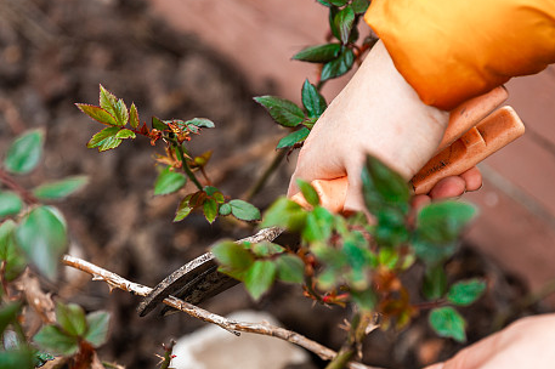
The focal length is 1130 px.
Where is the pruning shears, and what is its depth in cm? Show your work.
Pixel: (448, 159)
Opposite edges: (139, 308), (514, 112)
Apparent size = sqrt((514 - 139)^2 + (308 - 112)^2) = 423 px
Physical size ≈ 17.9 cm
Distance from the camera = focal length * physical size / apparent size = 1130 * 17.9 / 423 = 47.8 cm
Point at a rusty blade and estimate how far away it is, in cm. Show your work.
Pixel: (198, 278)
Opposite edges: (139, 312), (283, 230)
Apparent size = sqrt((283 - 139)^2 + (312 - 230)^2) = 166 px
Physical size ≈ 6.8 cm
Distance from the camera = focal length * physical size / apparent size = 1130 * 6.8 / 166 = 46.3 cm
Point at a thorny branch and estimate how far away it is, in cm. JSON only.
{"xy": [237, 325], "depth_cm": 44.6}
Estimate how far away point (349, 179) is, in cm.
46.6
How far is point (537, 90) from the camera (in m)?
0.69
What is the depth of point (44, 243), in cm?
33.6
